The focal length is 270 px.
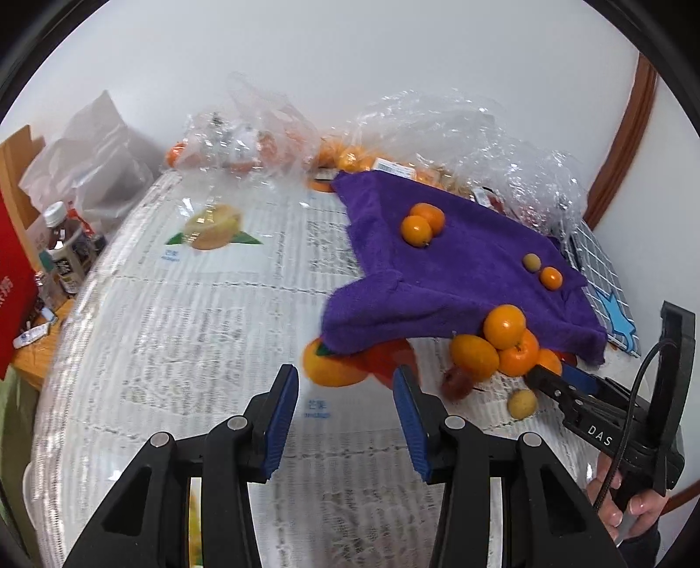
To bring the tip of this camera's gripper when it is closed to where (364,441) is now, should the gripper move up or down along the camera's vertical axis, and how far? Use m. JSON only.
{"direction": "down", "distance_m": 0.046}

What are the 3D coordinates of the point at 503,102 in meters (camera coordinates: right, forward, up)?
(0.305, 0.342, 0.388)

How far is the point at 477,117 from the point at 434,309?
42.2 centimetres

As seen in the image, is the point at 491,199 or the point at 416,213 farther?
the point at 491,199

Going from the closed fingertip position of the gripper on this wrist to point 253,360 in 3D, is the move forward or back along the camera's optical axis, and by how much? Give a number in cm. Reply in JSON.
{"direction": "forward", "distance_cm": 2.7}

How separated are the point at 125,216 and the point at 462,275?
484mm

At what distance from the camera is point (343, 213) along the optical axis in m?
0.289

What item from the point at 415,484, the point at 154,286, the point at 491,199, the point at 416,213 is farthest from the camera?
the point at 491,199

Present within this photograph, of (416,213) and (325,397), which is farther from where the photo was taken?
(416,213)

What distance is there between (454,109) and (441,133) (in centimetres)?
5.5

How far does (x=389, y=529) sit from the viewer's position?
107 mm

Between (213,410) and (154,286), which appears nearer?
(213,410)

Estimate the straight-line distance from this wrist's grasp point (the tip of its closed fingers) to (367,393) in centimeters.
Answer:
4.0

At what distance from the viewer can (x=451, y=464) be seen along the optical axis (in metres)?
0.062

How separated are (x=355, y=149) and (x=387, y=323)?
0.963 ft

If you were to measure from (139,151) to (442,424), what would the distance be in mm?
603

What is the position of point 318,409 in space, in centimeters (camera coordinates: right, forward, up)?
(-1.5, 14.8, -6.2)

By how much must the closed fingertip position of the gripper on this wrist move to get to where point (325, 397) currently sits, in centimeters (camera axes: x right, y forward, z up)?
(-1.2, 2.3, -2.2)

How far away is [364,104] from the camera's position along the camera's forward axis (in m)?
0.356

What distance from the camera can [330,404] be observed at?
151 mm

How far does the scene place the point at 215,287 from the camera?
0.607 feet

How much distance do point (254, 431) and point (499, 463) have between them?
0.247 feet

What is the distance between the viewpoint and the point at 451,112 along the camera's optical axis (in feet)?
1.124

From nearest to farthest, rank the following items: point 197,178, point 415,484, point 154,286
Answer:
1. point 415,484
2. point 154,286
3. point 197,178

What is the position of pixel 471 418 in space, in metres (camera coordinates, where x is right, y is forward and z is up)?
(0.091, 0.165, -0.084)

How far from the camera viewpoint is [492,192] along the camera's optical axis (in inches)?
14.81

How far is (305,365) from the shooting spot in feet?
0.538
